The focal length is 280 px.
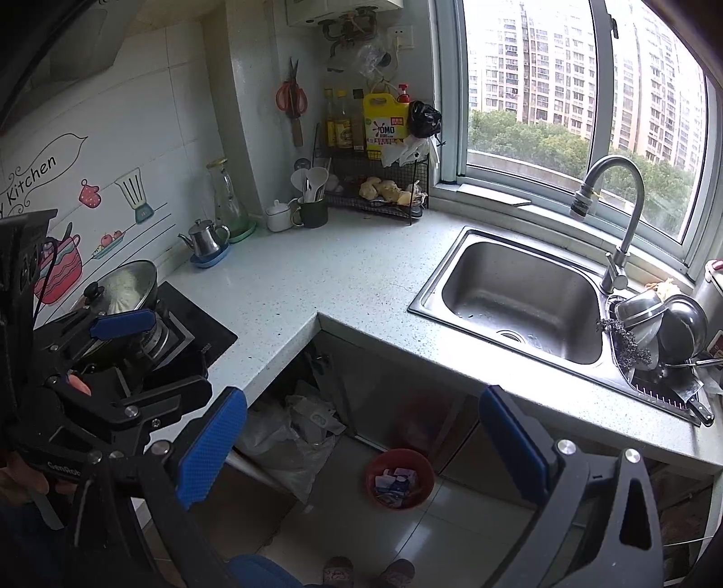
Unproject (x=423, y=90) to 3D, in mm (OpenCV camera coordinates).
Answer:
(152, -575, 549)

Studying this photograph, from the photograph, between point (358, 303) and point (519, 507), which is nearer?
point (358, 303)

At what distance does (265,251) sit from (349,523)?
0.983 meters

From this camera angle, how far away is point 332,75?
600mm

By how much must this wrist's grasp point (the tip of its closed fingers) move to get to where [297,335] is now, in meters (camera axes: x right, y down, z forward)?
(-0.127, 0.020, 0.347)

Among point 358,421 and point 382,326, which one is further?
point 358,421

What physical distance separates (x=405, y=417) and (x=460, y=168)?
74.6 centimetres

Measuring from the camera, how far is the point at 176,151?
50.9 centimetres

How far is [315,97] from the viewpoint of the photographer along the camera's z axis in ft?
2.157

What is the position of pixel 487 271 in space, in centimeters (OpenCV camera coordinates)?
(35.0, -9.7, 72.4)

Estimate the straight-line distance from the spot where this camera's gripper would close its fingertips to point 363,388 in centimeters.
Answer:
52.1

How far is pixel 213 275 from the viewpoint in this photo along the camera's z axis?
0.611 m

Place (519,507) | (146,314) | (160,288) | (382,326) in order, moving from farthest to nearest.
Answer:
(519,507)
(160,288)
(382,326)
(146,314)

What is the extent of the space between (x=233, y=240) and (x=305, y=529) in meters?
1.046

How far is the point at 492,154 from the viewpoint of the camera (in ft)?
2.252

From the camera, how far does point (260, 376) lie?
0.418 m

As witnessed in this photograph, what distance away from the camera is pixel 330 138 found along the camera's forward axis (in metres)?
0.722

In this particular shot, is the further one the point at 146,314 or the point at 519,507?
the point at 519,507

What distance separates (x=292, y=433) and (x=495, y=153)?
41.41 inches

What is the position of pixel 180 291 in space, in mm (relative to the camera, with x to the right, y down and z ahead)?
(-475, -33, 573)

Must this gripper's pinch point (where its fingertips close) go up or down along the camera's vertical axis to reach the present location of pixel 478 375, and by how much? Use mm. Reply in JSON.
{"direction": "down", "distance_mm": 73}

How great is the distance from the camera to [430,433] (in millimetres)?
610

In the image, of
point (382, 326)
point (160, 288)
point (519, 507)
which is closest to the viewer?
point (382, 326)

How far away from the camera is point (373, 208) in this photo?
30.52 inches

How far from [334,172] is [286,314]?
0.567 metres

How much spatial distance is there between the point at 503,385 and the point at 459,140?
68.5 cm

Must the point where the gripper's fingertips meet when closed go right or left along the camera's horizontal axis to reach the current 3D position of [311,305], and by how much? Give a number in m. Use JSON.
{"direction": "left", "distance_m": 0.110}
